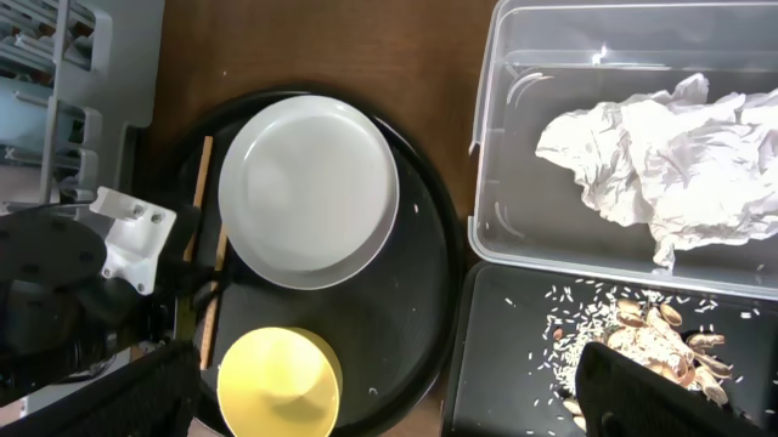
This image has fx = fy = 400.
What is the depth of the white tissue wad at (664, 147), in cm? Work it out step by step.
True size ≈ 12.4 cm
Edges: (648, 94), (694, 247)
Size in pixels = √((694 − 648)² + (247 − 94)²) = 160 px
Distance = focal length × true size ÷ size in pixels = 400 × 12.4 ÷ 160 = 31.0 cm
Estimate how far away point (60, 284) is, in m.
0.21
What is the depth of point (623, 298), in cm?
33.9
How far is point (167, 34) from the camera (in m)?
0.45
